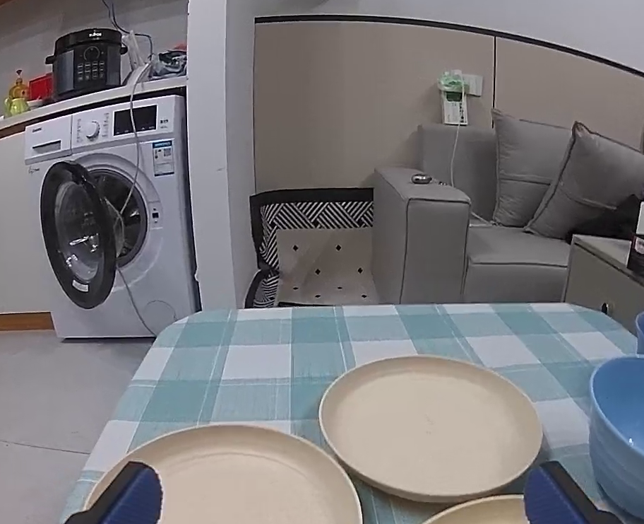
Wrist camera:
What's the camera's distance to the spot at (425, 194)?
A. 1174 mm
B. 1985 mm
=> A
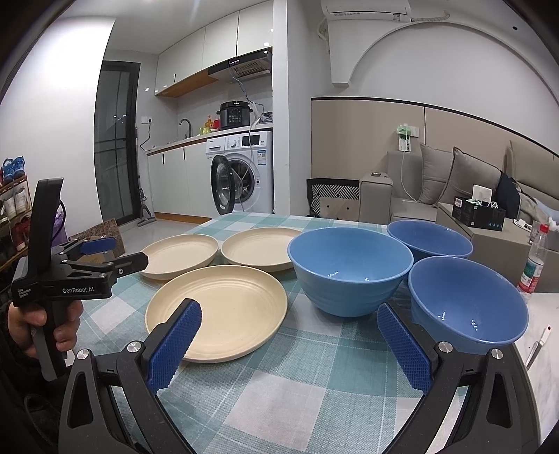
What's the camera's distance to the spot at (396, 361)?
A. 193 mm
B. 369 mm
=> A
